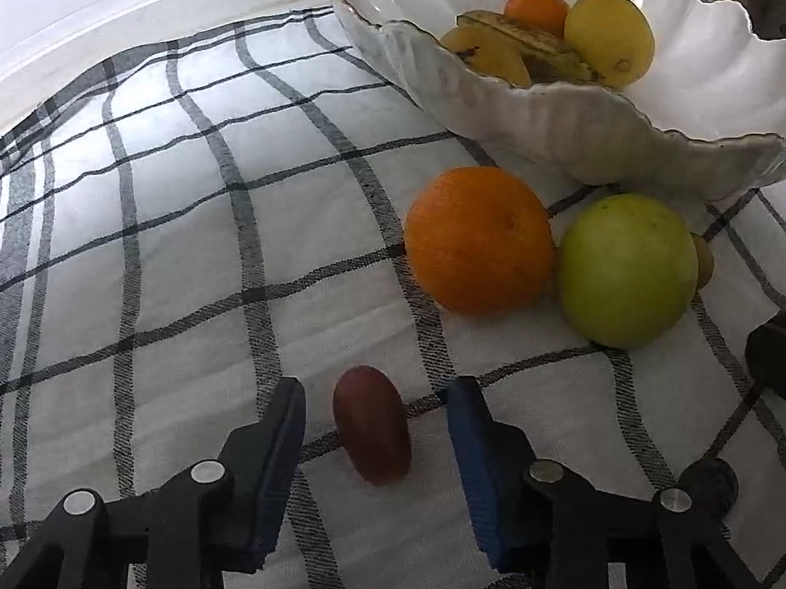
check: width of the small red oval fruit at x=366, y=403 < 3 cm?
Options: No | Yes
Yes
how far the green apple at x=627, y=259 from the small red oval fruit at x=366, y=403
Options: 4 cm | 6 cm | 3 cm | 8 cm
8 cm
